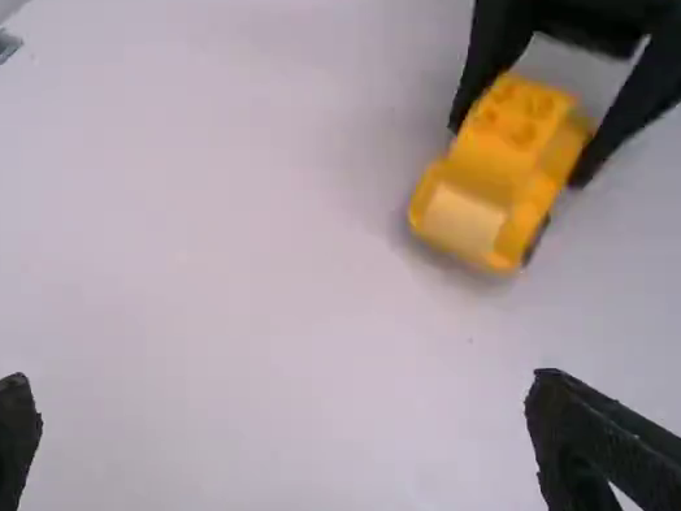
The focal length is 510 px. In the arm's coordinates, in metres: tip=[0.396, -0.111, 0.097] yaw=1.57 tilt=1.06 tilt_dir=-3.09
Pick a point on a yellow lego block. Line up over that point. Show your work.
Yellow lego block: pixel (482, 200)
Where the gripper would land: (315, 486)
Gap right in the image ≈ 0.077 m
Gap up in the image ≈ 0.100 m
Image right, in the arm's axes = (cos(yaw), sin(yaw)) = (cos(1.57), sin(1.57)) = (0.001, 1.000)
Image up, in the arm's axes = (-sin(yaw), cos(yaw)) = (-1.000, 0.001)
Move = gap right * image right + gap up * image up = 0.077 * (0.001, 1.000) + 0.100 * (-1.000, 0.001) = (-0.100, 0.077) m
Target = tip + move = (0.396, -0.111) + (-0.100, 0.077) = (0.296, -0.034) m
Length of the move = sqrt((-0.100)^2 + 0.077^2) = 0.126 m
Already lined up (within 0.02 m)? 0.126 >= 0.02, so no
